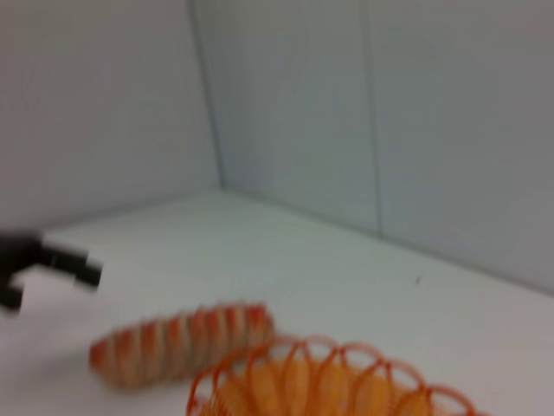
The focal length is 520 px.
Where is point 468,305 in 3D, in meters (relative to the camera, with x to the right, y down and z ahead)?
(0.166, 0.086, 0.472)

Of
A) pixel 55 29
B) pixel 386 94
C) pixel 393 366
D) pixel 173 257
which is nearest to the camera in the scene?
pixel 393 366

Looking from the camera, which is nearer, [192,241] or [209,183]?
[192,241]

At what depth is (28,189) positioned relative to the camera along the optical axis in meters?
0.83

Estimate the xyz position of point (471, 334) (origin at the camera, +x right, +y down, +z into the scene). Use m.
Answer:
(0.151, 0.101, 0.424)

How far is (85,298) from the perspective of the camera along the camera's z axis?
0.57 m

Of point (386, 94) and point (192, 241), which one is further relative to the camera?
point (192, 241)

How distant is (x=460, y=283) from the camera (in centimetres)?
51.4

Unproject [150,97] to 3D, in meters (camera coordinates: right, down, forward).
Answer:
(-0.225, -0.189, 0.894)

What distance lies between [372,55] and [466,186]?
0.571 feet

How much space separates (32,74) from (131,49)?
6.16 inches

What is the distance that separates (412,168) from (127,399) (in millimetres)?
366

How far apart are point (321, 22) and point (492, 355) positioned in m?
0.42

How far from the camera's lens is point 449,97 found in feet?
1.65

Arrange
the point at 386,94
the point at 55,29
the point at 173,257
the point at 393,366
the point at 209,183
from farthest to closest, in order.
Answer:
1. the point at 209,183
2. the point at 55,29
3. the point at 173,257
4. the point at 386,94
5. the point at 393,366

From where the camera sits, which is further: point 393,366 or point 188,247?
point 188,247

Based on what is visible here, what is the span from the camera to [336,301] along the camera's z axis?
0.50m

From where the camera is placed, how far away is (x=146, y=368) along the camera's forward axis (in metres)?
0.39

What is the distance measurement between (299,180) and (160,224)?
9.04 inches

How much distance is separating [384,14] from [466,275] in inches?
10.91

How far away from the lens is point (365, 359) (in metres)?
0.40

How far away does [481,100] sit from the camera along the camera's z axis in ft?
1.56

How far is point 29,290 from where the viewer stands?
0.61 meters
